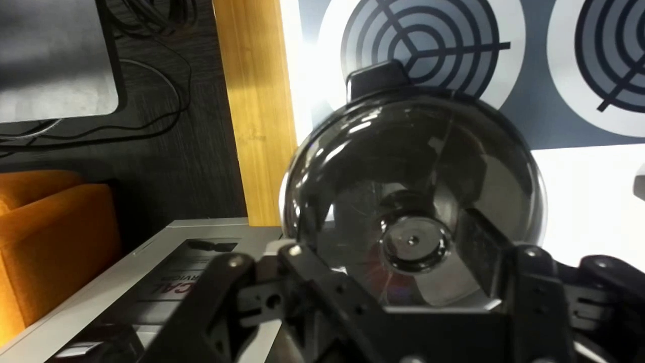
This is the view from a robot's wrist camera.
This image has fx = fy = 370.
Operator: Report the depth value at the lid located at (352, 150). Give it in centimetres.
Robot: 15.1 centimeters
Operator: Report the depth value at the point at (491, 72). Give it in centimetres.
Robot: 20.8 centimeters
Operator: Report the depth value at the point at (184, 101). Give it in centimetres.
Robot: 115.4 centimeters
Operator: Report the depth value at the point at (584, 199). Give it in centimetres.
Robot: 22.2 centimeters
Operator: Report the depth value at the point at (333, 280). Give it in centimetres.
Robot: 9.9 centimeters
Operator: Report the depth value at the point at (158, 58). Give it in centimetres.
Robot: 112.2 centimeters
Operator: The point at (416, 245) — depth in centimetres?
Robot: 14.9 centimeters
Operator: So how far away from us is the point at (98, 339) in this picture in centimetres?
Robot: 73.5 centimeters
